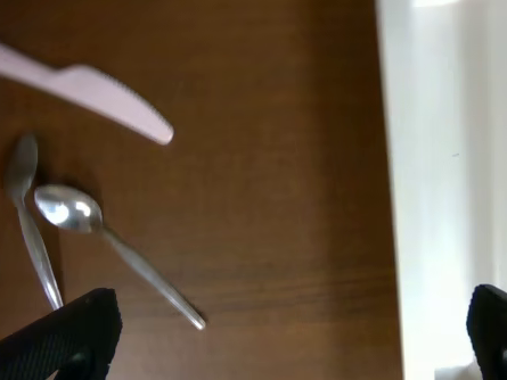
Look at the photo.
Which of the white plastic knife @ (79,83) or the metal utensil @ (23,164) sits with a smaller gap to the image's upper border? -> The white plastic knife.
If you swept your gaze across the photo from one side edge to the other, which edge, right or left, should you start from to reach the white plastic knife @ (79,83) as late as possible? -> Right.
